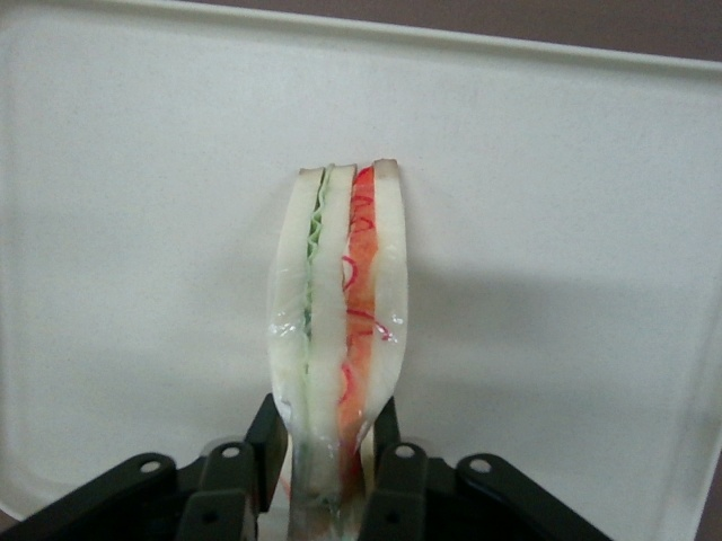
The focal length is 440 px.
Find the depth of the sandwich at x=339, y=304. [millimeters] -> 140 mm.
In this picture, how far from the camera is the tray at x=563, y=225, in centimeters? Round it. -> 20 cm.
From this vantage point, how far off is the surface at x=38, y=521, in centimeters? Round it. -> 9 cm.
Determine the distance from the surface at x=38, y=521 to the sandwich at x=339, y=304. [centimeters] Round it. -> 9 cm.
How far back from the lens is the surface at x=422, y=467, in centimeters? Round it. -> 11 cm.
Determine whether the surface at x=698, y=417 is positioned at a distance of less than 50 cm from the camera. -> Yes.
